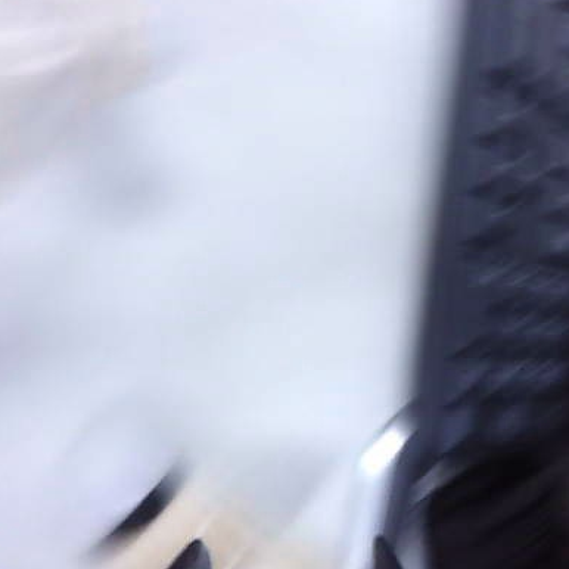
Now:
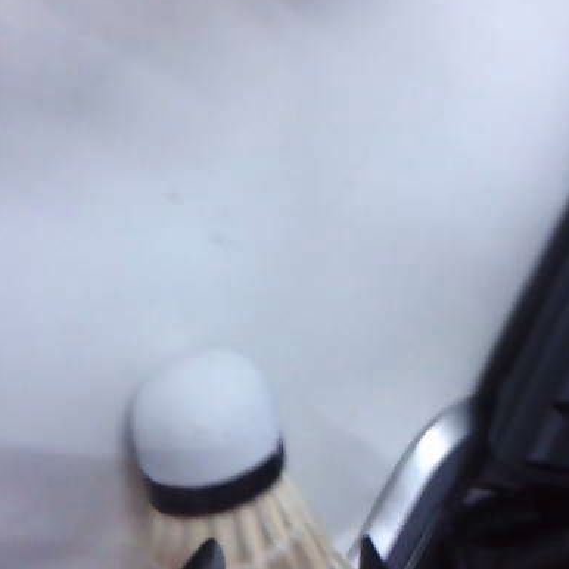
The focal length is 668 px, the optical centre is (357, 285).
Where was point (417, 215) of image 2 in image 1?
[299, 295]
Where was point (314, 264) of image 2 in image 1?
[228, 358]
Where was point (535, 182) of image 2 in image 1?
[393, 232]
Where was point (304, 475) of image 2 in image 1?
[280, 506]
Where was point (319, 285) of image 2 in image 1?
[237, 371]
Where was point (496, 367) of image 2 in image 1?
[420, 375]
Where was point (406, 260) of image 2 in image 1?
[302, 328]
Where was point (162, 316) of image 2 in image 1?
[125, 433]
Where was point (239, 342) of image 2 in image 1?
[190, 431]
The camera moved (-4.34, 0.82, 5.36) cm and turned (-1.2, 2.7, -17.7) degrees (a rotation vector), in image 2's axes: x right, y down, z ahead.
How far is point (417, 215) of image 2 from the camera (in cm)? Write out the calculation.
Same point in image 1: (299, 295)
Lens distortion: small
Corrected for the turn = (299, 295) rotated by (1.2, -2.7, 17.7) degrees = (269, 258)
Shift in x = 269 - 417 = -148 px
Pixels from centre = 269 - 357 = -88 px
Depth = (focal length * move right - pixels from centre * move ahead) / shift = (668 * (-4.34) - (-88) * 5.36) / (-148) = (-2899.12 - (-471.68)) / (-148) = -2427.44 / (-148) = 16.4 cm
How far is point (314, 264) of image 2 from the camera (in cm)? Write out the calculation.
Same point in image 1: (228, 358)
Lens distortion: small
Corrected for the turn = (228, 358) rotated by (1.2, -2.7, 17.7) degrees = (182, 297)
Shift in x = 182 - 314 = -132 px
Pixels from centre = 182 - 357 = -175 px
Depth = (focal length * move right - pixels from centre * move ahead) / shift = (668 * (-4.34) - (-175) * 5.36) / (-132) = (-2899.12 - (-938)) / (-132) = -1961.12 / (-132) = 14.9 cm
